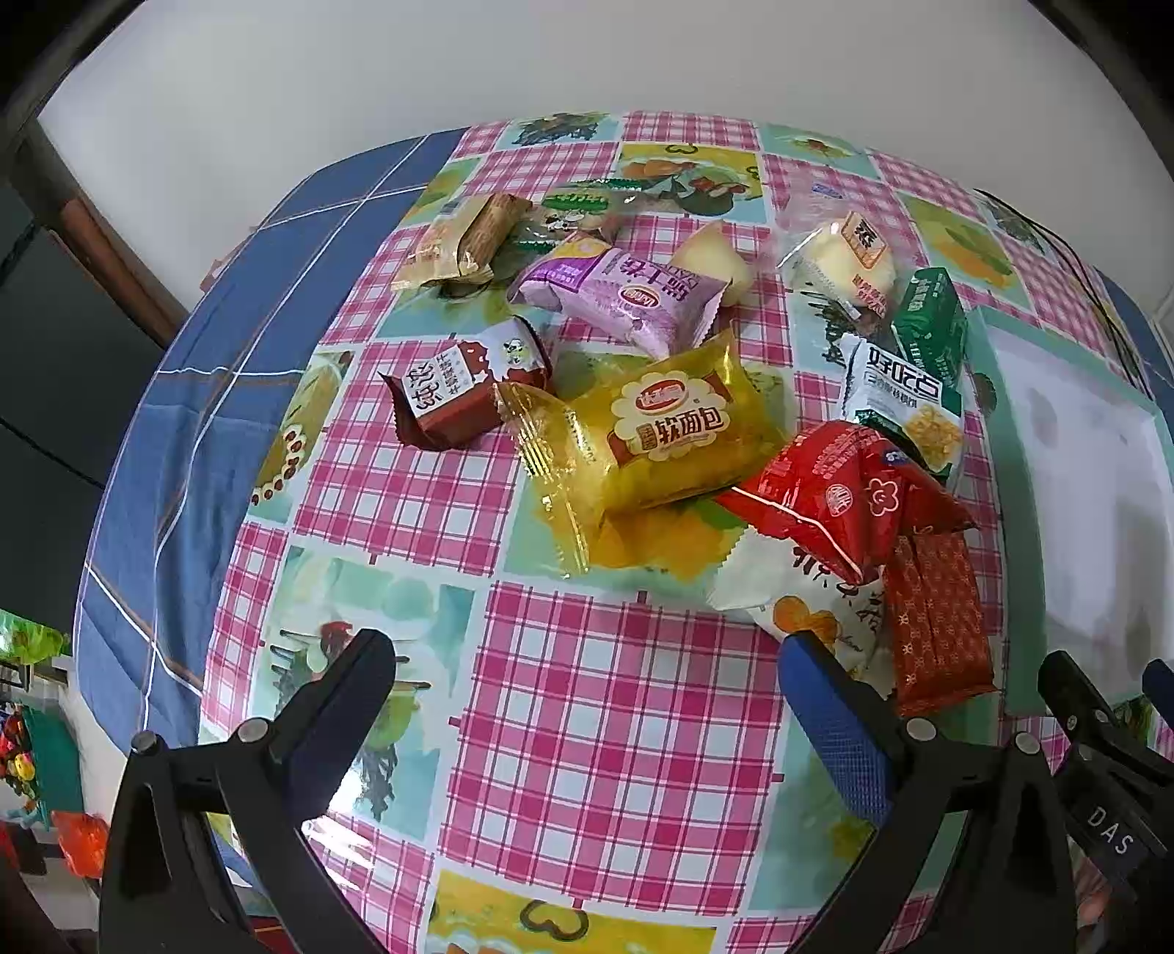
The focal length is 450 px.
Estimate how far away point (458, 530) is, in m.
0.19
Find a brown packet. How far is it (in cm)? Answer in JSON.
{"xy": [458, 246], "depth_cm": 21.7}
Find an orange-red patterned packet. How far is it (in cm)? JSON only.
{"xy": [943, 667], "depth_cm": 11.7}
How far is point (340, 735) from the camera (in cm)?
7.2
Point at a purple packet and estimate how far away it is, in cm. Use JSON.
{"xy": [662, 310], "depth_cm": 18.3}
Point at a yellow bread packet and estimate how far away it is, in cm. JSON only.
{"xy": [674, 428], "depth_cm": 14.2}
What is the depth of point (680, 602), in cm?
16.8
